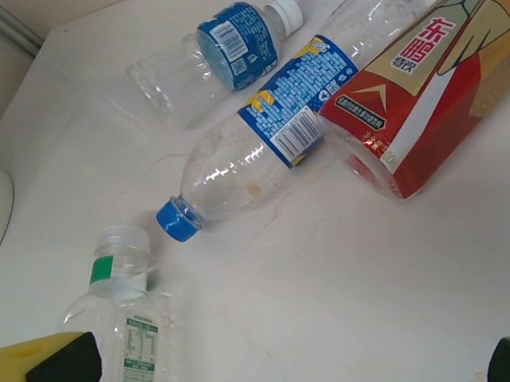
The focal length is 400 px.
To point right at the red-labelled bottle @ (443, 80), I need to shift 3.0 inches right and 1.6 inches up.
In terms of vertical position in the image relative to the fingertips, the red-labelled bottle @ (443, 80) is further up.
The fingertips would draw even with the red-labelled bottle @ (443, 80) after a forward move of 5.7 inches.
